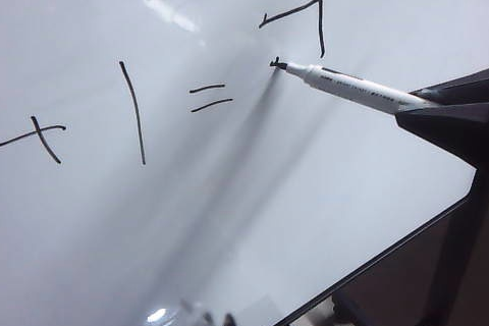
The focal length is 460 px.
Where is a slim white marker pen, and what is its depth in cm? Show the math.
Position in the image: (359, 90)
Endpoints: (271, 63), (415, 108)
Span in the image = sqrt((415 - 271)**2 + (108 - 63)**2) = 151 px
Physical span ~ 10.0 cm
Depth = focal length * physical span / span in the image = 460 * 10.0 / 151 = 30.5 cm
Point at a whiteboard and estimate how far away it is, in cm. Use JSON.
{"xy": [266, 192], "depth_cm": 38.1}
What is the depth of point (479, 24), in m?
0.440
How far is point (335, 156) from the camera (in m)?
0.413
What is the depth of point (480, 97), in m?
0.256
